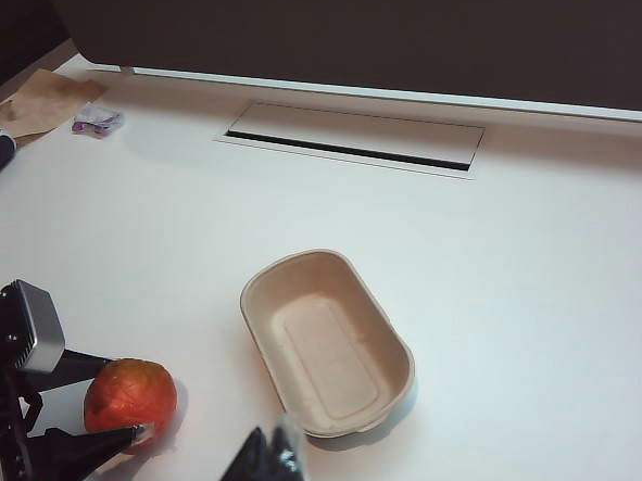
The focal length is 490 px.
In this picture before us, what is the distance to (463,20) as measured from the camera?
0.60 metres

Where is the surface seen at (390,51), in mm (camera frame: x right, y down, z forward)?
(94, -256, 675)

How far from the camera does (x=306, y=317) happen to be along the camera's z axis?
503 mm

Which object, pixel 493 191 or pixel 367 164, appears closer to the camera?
pixel 493 191

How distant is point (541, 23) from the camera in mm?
568

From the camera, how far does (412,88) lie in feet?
2.33

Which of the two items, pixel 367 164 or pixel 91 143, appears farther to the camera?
pixel 91 143

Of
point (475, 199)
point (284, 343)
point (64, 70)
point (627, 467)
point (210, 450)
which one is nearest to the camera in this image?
point (627, 467)

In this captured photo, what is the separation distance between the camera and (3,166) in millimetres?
803

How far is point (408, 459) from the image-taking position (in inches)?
15.47

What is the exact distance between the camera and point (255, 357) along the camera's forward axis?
1.577 ft

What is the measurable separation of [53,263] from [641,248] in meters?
0.67

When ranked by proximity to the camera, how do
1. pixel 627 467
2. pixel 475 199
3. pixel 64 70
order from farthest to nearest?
pixel 64 70, pixel 475 199, pixel 627 467

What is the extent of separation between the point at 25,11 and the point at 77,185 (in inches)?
52.80

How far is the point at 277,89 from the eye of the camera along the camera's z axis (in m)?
0.84

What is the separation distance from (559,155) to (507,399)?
337 millimetres

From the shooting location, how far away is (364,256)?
54.8 cm

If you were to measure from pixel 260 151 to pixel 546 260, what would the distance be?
0.41 metres

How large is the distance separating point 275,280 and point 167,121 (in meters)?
0.46

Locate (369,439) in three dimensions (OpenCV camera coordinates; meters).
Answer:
(0.040, 0.164, 0.409)

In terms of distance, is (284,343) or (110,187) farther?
(110,187)

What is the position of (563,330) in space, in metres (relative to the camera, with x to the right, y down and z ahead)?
(0.219, 0.082, 0.450)

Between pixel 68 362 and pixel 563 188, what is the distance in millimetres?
538
